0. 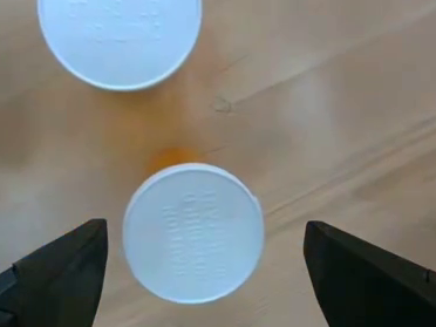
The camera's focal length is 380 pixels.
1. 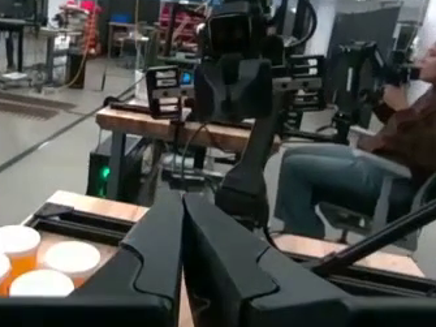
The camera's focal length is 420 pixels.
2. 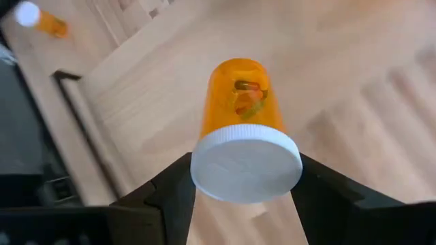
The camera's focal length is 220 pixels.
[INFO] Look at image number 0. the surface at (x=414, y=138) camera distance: 19.3 cm
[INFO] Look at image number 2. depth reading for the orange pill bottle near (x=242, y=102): 9.7 cm
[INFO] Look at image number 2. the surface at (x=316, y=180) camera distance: 7.6 cm
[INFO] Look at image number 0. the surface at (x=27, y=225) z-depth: 16.9 cm
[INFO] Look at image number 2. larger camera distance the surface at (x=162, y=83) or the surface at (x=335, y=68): the surface at (x=162, y=83)
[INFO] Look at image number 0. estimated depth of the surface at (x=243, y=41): 17.0 cm
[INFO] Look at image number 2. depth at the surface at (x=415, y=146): 23.2 cm
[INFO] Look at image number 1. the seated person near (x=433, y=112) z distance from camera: 177.0 cm
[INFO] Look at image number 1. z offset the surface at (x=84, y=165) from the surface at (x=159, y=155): 65.5 cm
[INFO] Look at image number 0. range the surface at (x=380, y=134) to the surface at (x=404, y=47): 4.0 cm
